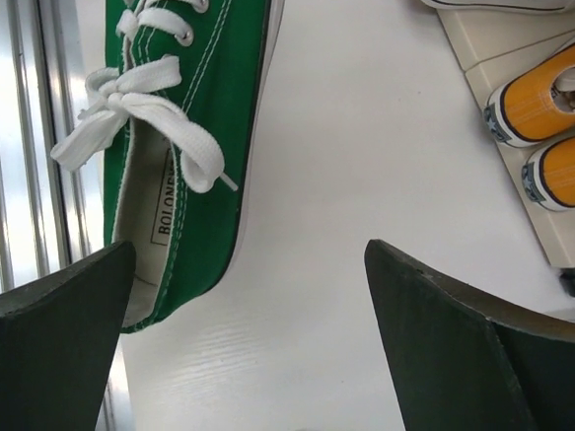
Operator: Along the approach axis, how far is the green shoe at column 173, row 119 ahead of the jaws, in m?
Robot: Approx. 0.019 metres.
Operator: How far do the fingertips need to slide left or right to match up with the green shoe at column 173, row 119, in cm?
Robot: 2.4 centimetres to the left.
